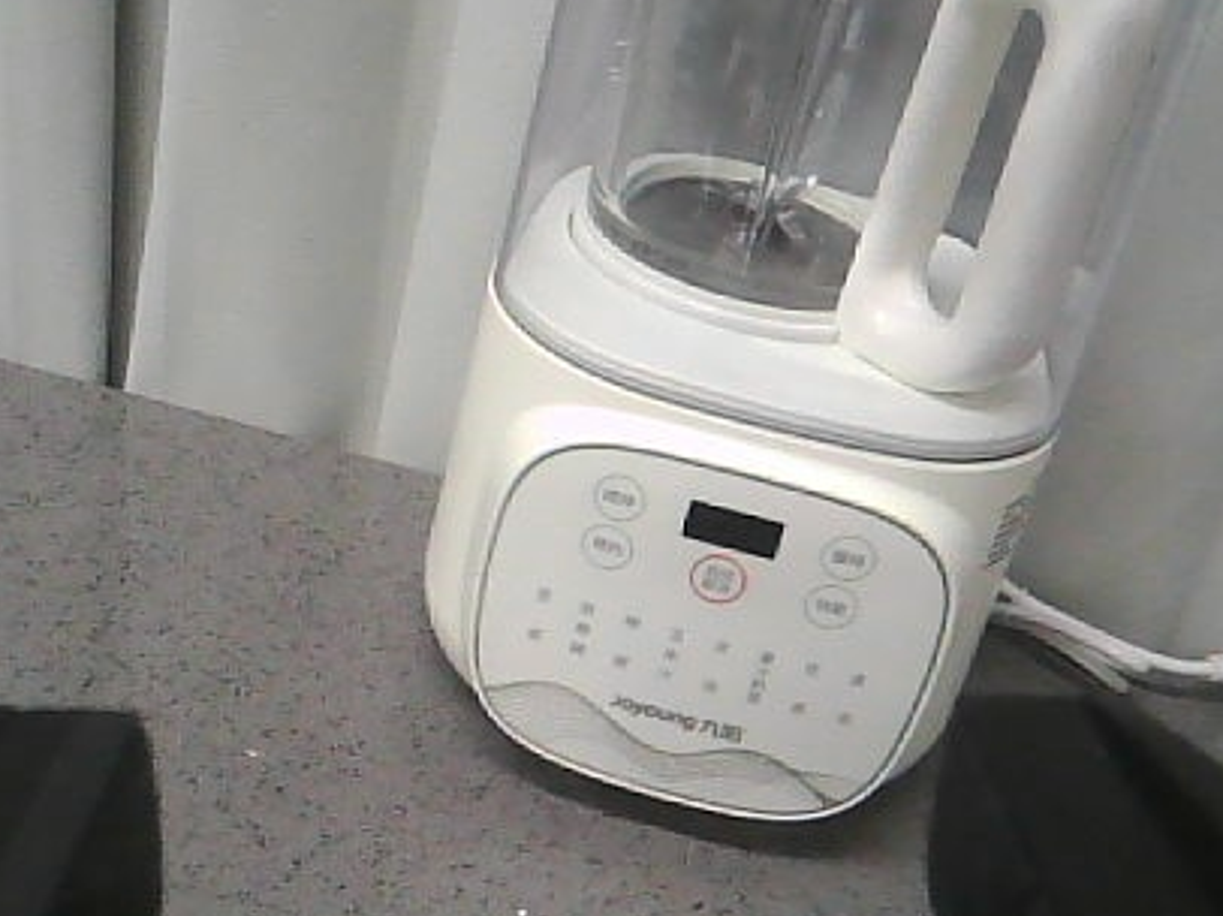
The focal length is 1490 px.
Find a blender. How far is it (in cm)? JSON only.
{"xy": [766, 549], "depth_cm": 46.5}
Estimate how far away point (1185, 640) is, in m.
0.67
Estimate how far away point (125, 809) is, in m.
0.10
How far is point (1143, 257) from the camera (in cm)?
60.3
